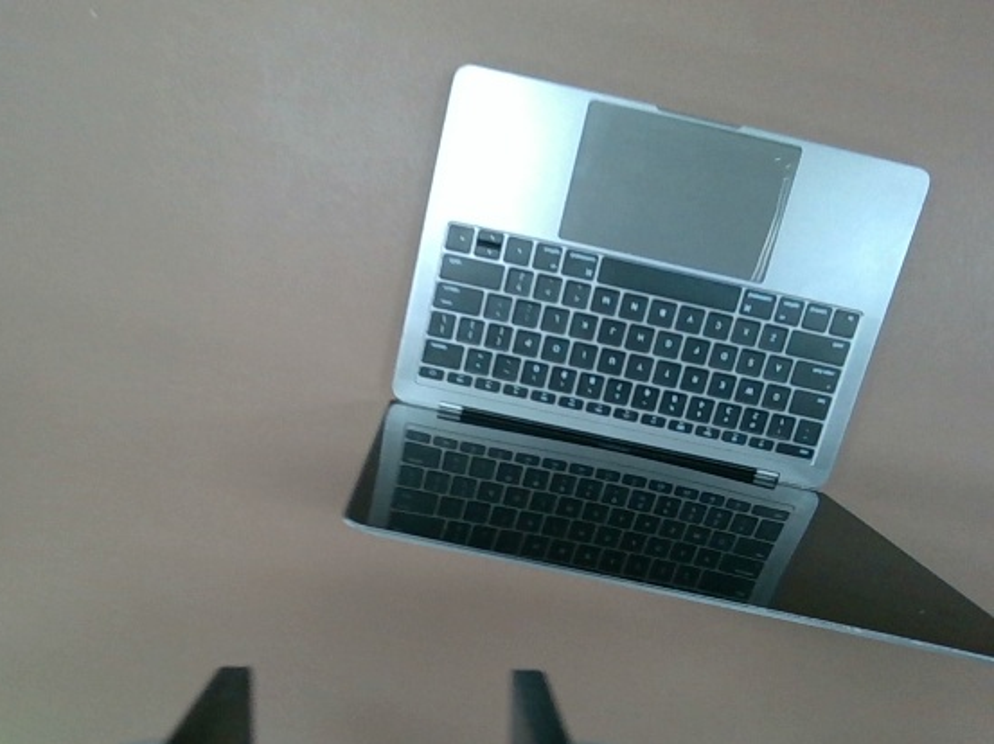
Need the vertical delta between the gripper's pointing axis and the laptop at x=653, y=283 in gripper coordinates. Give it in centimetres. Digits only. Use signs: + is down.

-13.7

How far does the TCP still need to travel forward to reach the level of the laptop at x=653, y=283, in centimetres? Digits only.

29.3

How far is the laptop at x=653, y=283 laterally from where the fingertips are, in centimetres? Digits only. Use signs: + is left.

-15.6

